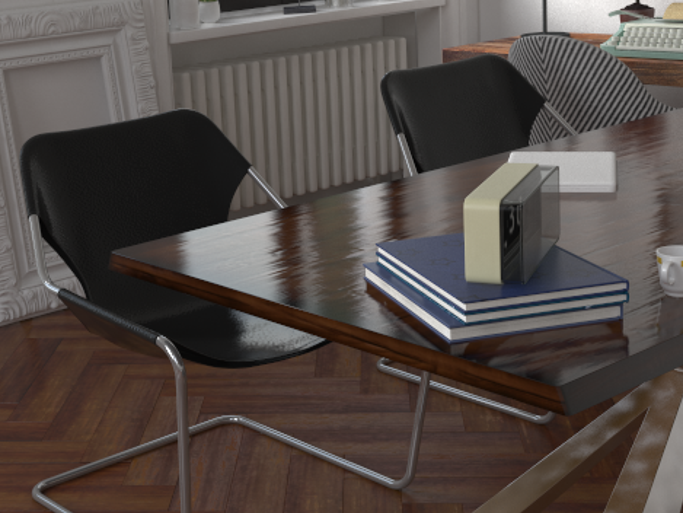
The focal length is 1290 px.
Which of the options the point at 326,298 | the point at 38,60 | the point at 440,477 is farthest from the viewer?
the point at 38,60

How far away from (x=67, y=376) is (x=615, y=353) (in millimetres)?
2427

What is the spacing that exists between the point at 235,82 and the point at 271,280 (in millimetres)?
3295

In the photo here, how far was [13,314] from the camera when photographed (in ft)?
14.3

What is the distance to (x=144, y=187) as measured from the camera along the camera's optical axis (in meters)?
3.10

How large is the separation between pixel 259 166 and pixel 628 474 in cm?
307

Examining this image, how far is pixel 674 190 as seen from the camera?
2.66 meters

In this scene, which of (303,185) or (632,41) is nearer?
(632,41)

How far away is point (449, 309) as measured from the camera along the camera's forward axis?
1.87 metres

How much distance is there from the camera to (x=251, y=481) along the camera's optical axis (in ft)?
10.4

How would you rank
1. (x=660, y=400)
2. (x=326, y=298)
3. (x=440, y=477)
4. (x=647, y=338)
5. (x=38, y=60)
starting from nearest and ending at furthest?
(x=647, y=338) < (x=326, y=298) < (x=660, y=400) < (x=440, y=477) < (x=38, y=60)

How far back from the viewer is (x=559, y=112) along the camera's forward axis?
14.0ft

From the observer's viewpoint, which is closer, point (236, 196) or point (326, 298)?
point (326, 298)

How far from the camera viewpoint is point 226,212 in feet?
10.6

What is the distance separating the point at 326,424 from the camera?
3484 mm

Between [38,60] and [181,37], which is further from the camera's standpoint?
[181,37]

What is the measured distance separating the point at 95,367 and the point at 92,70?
1258mm

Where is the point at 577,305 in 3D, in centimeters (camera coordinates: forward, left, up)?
(187, -33, -7)

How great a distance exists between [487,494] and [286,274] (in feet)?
3.67

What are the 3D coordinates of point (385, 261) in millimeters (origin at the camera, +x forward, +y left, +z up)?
(2103, -69, -7)

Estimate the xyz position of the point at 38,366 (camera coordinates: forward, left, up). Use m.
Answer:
(3.97, 0.94, -0.34)

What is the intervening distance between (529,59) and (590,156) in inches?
56.1

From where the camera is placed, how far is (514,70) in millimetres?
4016
